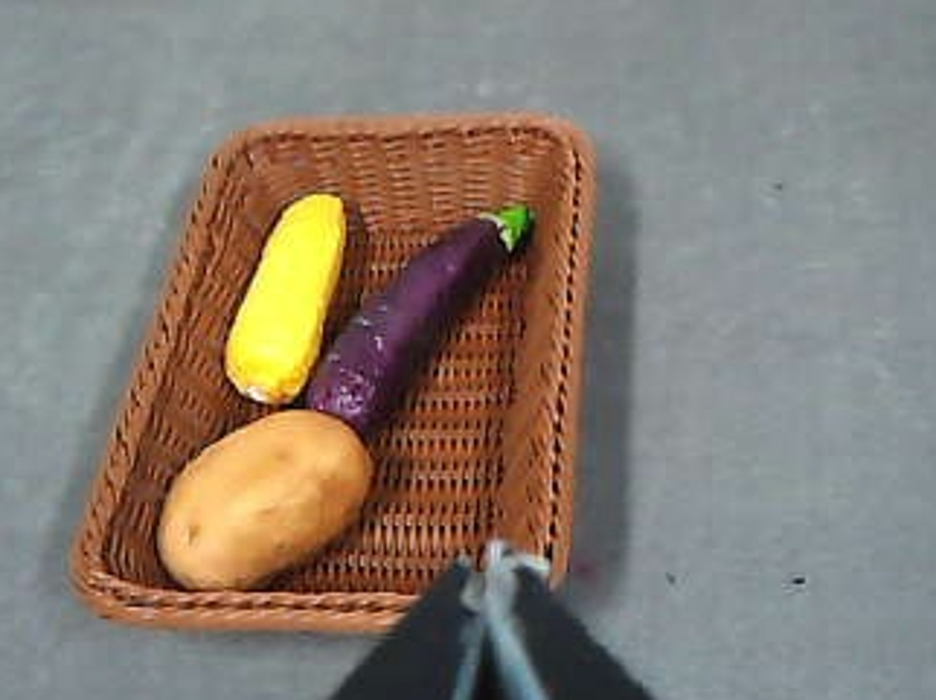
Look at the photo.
**Question:** Suppose the brown woven wicker basket seen at x=475, y=457 gets the label 'smaller item' and the potato gets 'larger item'. Is that labeling mistaken?
A) no
B) yes
**Answer:** B

**Question:** If the ratio of the length of the brown woven wicker basket seen at x=475, y=457 to the length of the yellow corn cob were reported as greater than 1, would that be an error?
A) no
B) yes
**Answer:** A

**Question:** Suppose the arm on whichever side of the frame is closer handles the yellow corn cob. Is that the left-side arm?
A) no
B) yes
**Answer:** B

**Question:** Which of the potato or the yellow corn cob survives longer if the picture is cropped upward from its bottom?
A) the yellow corn cob
B) the potato
**Answer:** A

**Question:** After turning this image 90 degrees to the left, is the potato in the top or bottom half?
A) top
B) bottom
**Answer:** B

**Question:** In standard image coordinates, where y grows downward, which of the potato or the yellow corn cob has the smaller y value?
A) the yellow corn cob
B) the potato
**Answer:** A

